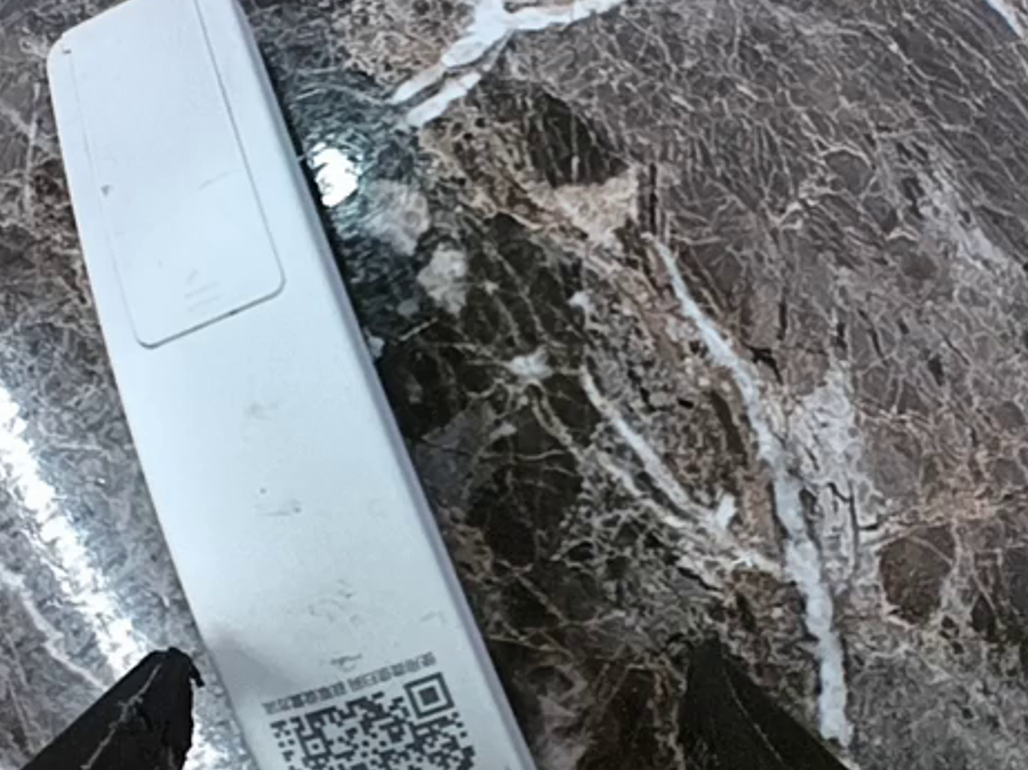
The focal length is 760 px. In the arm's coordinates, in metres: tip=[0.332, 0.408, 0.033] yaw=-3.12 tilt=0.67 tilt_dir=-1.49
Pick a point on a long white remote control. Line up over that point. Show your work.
Long white remote control: pixel (346, 646)
Where the gripper would land: (437, 699)
Error right in the image ~ -0.012 m
Error up in the image ~ 0.008 m
Image right, in the arm's axes = (cos(yaw), sin(yaw)) = (cos(-3.12), sin(-3.12)) = (-1.000, -0.022)
Image up, in the arm's axes = (-sin(yaw), cos(yaw)) = (0.022, -1.000)
Move = error right * image right + error up * image up = -0.012 * (-1.000, -0.022) + 0.008 * (0.022, -1.000) = (0.012, -0.008) m
New position = tip + move = (0.332, 0.408) + (0.012, -0.008) = (0.344, 0.400) m
Length of the move = sqrt(0.012**2 + (-0.008)**2) = 0.014 m
Already lined up (within 0.02 m)? 0.014 < 0.02, so yes
